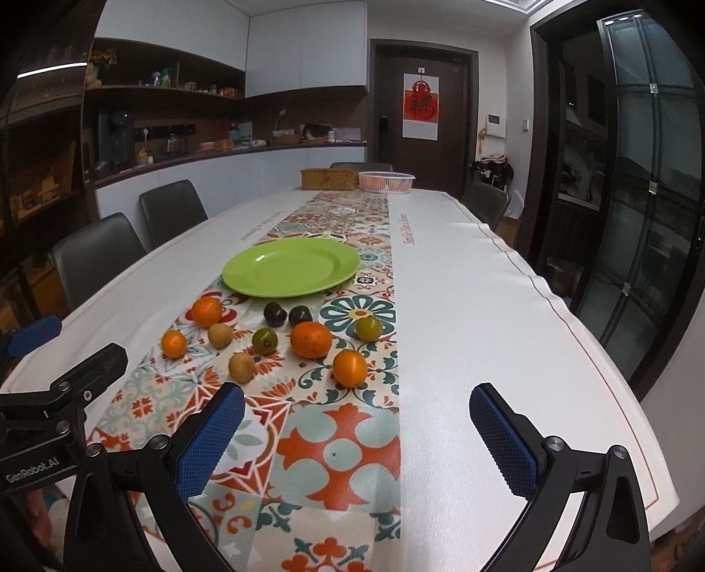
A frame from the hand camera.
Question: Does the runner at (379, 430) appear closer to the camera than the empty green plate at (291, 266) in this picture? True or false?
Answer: true

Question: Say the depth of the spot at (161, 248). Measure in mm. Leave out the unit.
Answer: 586

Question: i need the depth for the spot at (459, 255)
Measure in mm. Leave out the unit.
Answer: 520

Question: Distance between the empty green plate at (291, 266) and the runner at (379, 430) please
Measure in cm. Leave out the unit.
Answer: 31.7

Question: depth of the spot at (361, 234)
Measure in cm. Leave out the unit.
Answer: 60.9

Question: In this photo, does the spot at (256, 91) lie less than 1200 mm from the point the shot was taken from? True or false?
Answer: false

